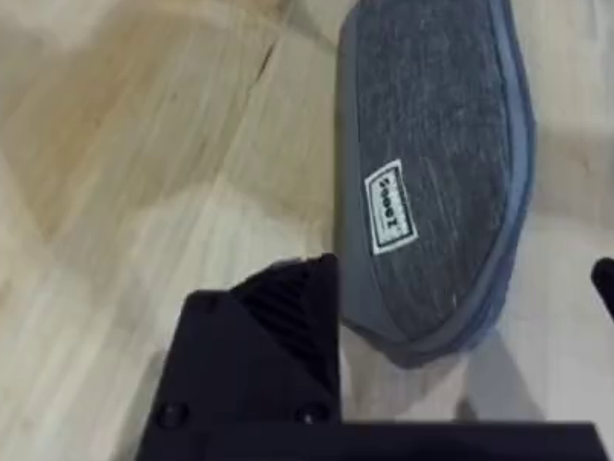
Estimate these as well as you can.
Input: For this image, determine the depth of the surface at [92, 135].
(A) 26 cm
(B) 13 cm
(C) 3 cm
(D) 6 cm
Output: A
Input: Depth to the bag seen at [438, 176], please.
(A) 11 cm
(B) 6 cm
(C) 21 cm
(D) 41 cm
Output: C
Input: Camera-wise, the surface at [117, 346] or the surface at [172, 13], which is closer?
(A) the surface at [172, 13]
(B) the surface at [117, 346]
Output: B
